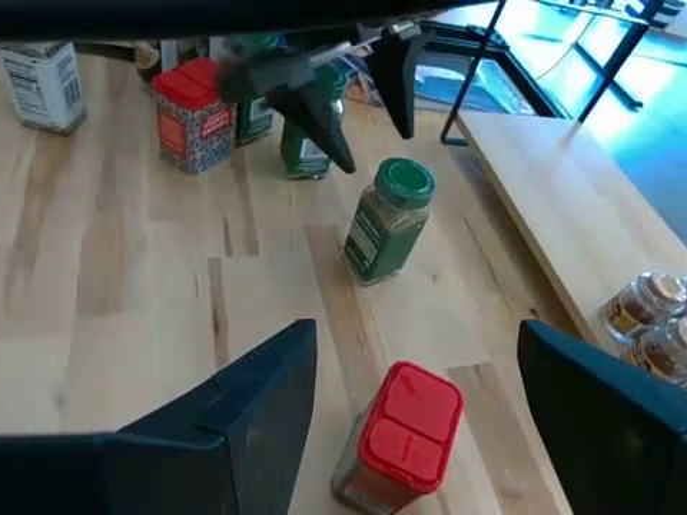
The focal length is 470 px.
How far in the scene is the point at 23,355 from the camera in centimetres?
31.0

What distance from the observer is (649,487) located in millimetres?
59

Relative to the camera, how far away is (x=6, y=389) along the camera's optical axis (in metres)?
0.295

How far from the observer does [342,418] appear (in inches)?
12.88

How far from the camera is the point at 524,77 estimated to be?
0.720m

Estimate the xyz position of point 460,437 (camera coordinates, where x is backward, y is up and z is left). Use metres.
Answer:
(-0.336, -0.134, -0.087)

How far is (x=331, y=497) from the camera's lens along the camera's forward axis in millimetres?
293

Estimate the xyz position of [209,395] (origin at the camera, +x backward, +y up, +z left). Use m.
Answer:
(-0.070, -0.020, 0.020)

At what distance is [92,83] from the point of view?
496 millimetres

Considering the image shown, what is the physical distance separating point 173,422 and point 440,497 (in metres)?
0.296

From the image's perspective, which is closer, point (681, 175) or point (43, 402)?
point (43, 402)

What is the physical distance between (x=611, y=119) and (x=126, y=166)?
119.44 inches

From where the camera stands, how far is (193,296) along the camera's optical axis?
36.3 centimetres

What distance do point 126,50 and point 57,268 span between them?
0.310 m

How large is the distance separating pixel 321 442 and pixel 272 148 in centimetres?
30.8

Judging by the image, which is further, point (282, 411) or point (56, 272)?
point (56, 272)

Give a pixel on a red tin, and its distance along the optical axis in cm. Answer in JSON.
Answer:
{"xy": [404, 431], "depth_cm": 24.4}

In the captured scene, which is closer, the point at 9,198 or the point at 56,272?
the point at 56,272
